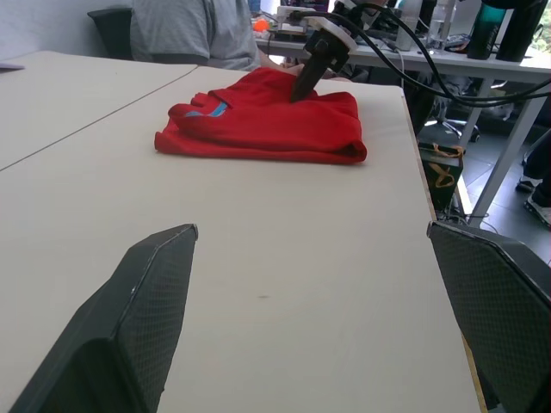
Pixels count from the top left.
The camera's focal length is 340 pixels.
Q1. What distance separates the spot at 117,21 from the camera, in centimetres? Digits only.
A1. 87.4

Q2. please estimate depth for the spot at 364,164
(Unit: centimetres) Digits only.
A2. 35.6

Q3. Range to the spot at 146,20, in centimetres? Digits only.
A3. 85.5

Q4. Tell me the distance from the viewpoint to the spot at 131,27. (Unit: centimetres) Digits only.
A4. 87.5

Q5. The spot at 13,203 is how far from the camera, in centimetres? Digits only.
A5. 26.1

